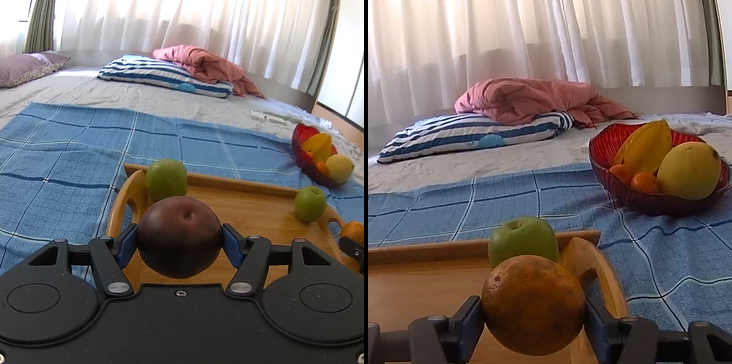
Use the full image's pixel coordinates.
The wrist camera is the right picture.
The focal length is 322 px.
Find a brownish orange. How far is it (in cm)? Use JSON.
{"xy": [533, 303], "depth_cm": 11.9}
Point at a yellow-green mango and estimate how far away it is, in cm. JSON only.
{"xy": [688, 170], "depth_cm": 35.4}
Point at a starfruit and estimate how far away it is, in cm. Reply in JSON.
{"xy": [645, 144], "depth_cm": 42.6}
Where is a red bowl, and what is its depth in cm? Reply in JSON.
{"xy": [602, 153], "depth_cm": 47.5}
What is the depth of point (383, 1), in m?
1.235
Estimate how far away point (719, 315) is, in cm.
20.2
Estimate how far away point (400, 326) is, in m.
0.233
